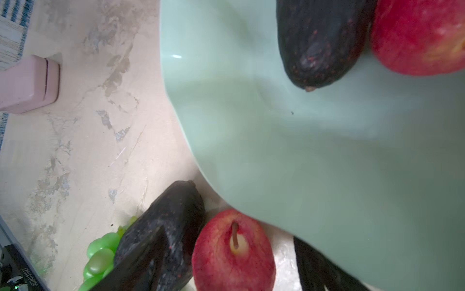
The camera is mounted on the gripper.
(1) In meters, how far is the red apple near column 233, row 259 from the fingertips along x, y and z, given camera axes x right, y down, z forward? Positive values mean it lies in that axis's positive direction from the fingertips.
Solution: (0.003, 0.012, -0.001)
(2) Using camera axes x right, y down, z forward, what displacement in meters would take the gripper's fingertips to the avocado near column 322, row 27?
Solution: (0.048, -0.105, -0.012)
